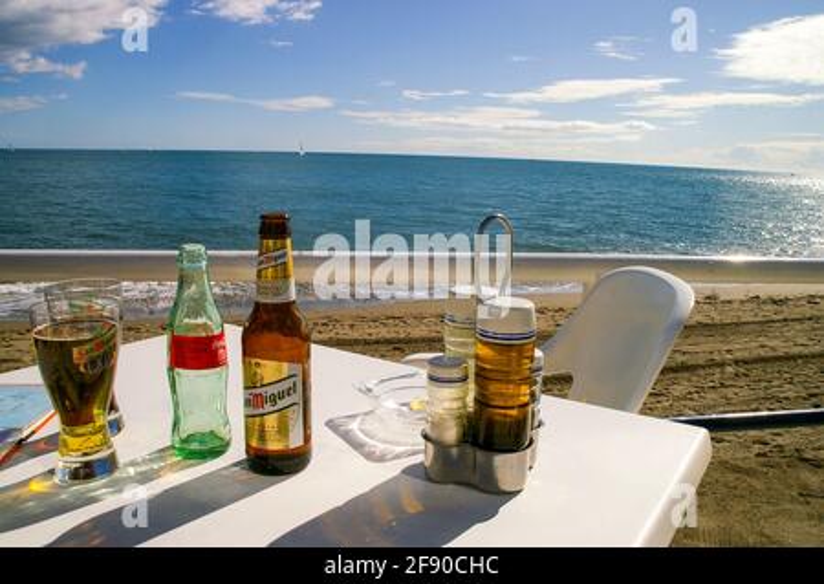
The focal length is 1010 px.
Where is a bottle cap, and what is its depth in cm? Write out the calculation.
Location: (506, 321)
Endpoints: (478, 321), (533, 319)
Apparent size = sqrt((533 - 478)^2 + (321 - 319)^2) = 55 px
True size: about 4.5 cm
Distance = focal length * true size / apparent size = 1010 * 4.5 / 55 = 82.6 cm
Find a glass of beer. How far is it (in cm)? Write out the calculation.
Location: (79, 379)
Endpoints: (74, 299), (86, 480)
Apparent size = sqrt((86 - 74)^2 + (480 - 299)^2) = 181 px
True size: about 15.8 cm
Distance = focal length * true size / apparent size = 1010 * 15.8 / 181 = 88.2 cm
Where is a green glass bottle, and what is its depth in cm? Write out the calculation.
Location: (196, 361)
Endpoints: (191, 244), (202, 456)
Apparent size = sqrt((202 - 191)^2 + (456 - 244)^2) = 212 px
True size: about 19.6 cm
Distance = focal length * true size / apparent size = 1010 * 19.6 / 212 = 93.4 cm
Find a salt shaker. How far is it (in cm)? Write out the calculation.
Location: (447, 400)
Endpoints: (445, 356), (445, 445)
Apparent size = 445 - 356 = 89 px
True size: about 7.7 cm
Distance = focal length * true size / apparent size = 1010 * 7.7 / 89 = 87.4 cm
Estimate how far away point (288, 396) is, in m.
0.870
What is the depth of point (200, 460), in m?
0.941
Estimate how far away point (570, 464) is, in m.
0.947
